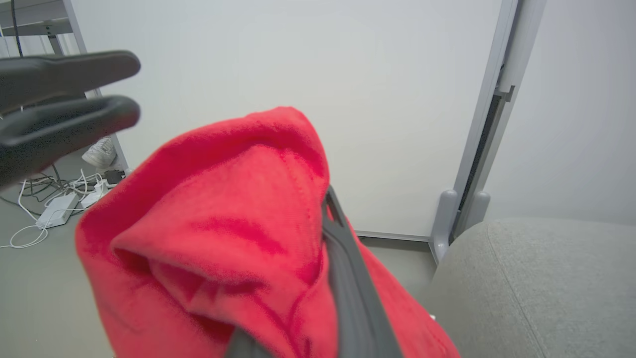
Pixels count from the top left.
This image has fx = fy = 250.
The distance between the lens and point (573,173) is 553 mm.
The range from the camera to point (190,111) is 639 mm.
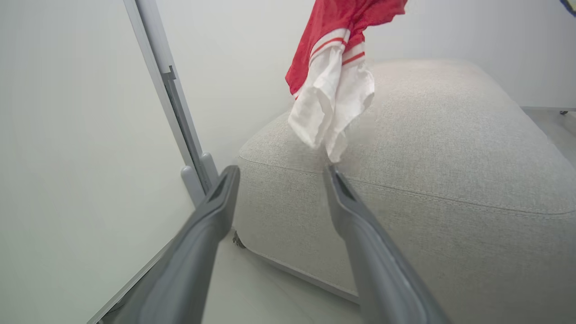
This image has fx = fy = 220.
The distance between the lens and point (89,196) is 422 mm.
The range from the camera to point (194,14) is 592 mm.
